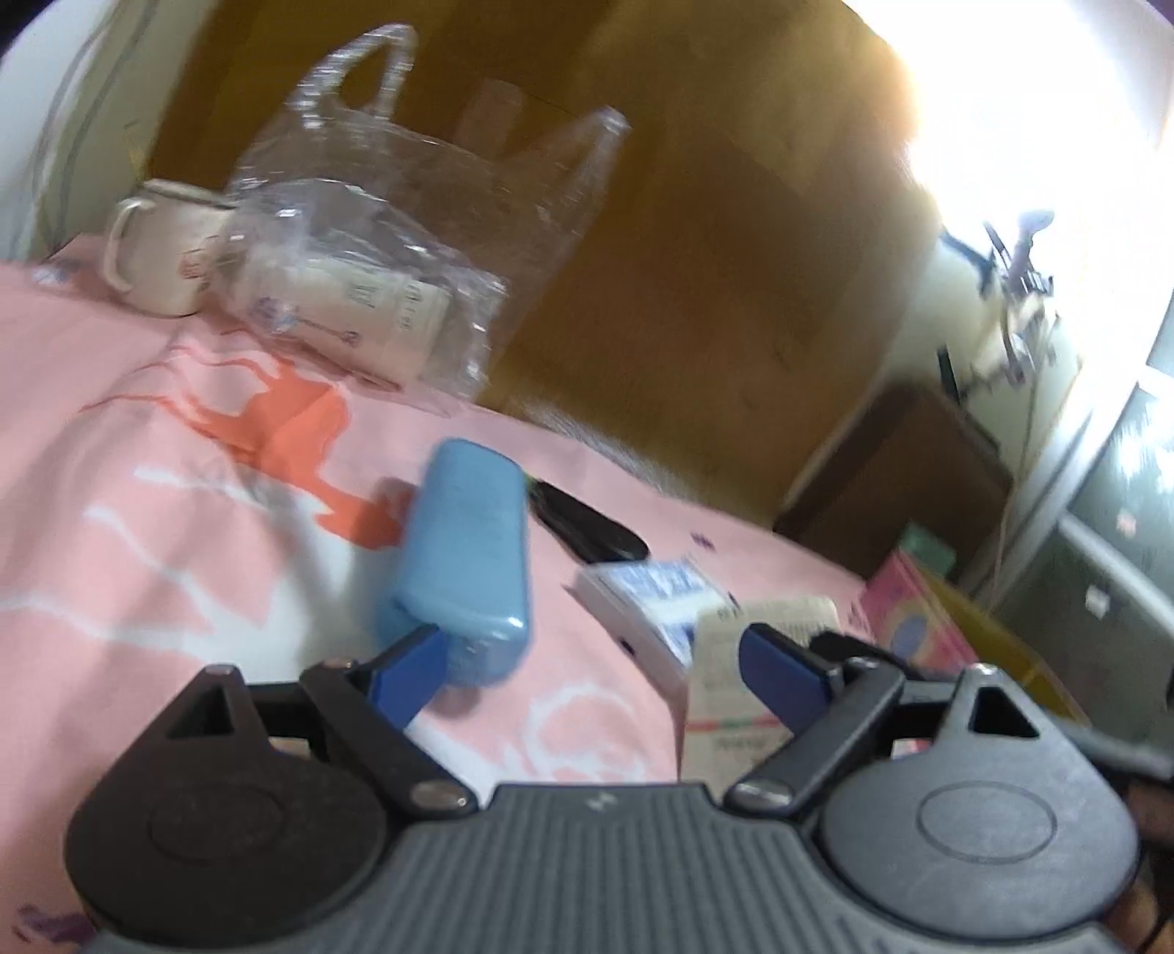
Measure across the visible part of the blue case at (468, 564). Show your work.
True size ≈ 5.0 cm
Opposite edges: (400, 543), (529, 584)
Size in the image = √((529 - 400)² + (584 - 543)²) = 135 px
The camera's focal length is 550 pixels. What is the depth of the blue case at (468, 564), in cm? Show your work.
Depth = focal length × true size / size in the image = 550 × 5.0 / 135 = 20.4 cm
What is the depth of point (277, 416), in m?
0.247
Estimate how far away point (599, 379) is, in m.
0.501
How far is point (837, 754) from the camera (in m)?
0.066
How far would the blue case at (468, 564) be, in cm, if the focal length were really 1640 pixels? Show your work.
Depth = focal length × true size / size in the image = 1640 × 5.0 / 135 = 60.7 cm
